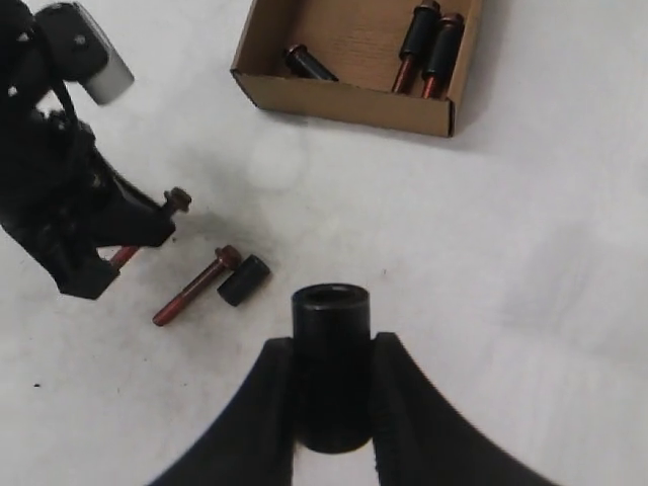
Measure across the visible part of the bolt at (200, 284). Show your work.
True size ≈ 7.6 cm
Edge pixels: (159, 326), (236, 249)
Size in pixels = √((236 - 159)² + (326 - 249)²) = 109 px
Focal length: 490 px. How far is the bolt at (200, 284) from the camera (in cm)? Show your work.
Depth = focal length · true size / size in pixels = 490 · 7.6 / 109 = 34.2 cm
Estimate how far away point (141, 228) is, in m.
0.303
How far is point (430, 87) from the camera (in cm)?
33.6
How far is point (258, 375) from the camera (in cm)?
9.7
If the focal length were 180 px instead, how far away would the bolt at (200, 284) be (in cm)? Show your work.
Depth = focal length · true size / size in pixels = 180 · 7.6 / 109 = 12.6 cm
